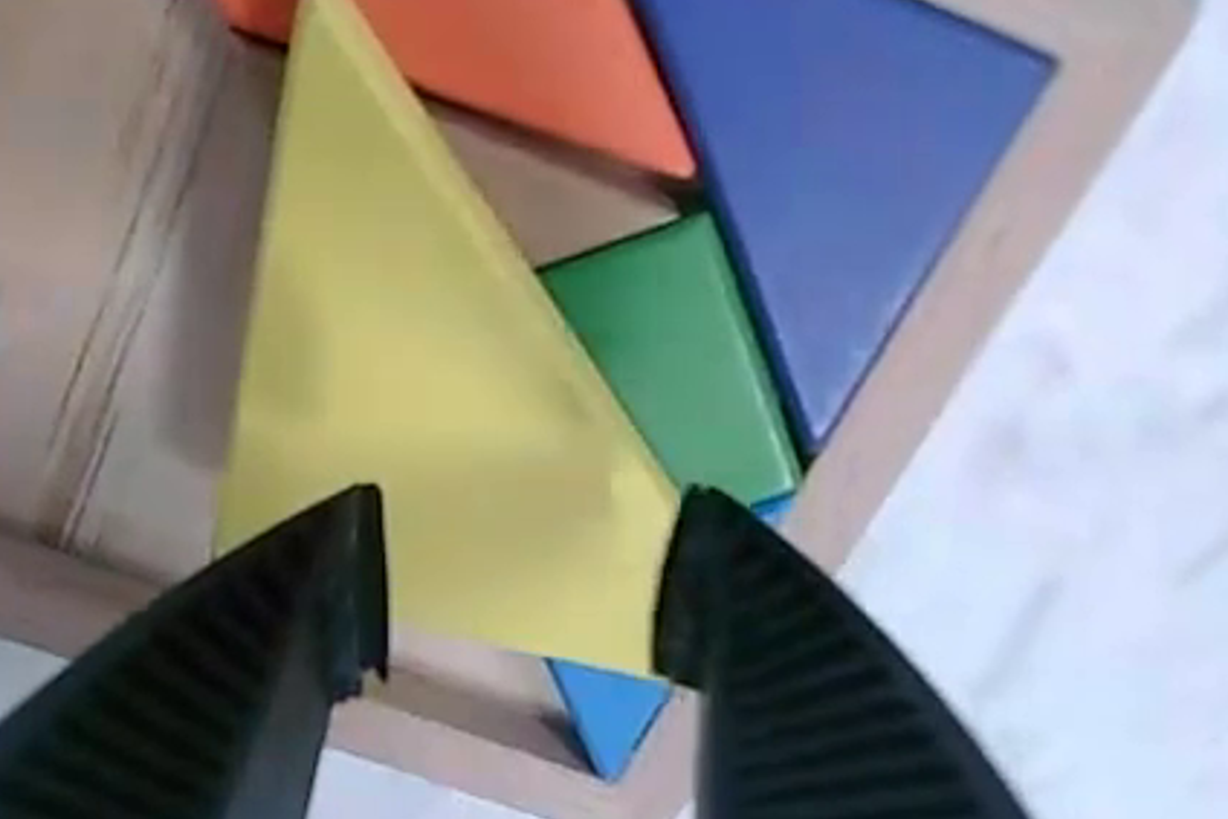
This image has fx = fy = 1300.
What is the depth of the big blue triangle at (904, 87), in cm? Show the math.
Physical size: about 3.2 cm
Edge pixels: (698, 163), (1025, 44)
Size in the image = sqrt((1025 - 698)^2 + (163 - 44)^2) = 348 px
Depth = focal length * physical size / size in the image = 1300 * 3.2 / 348 = 12.0 cm
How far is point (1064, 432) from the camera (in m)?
0.152
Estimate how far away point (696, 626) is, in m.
0.113
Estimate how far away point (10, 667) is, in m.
0.175
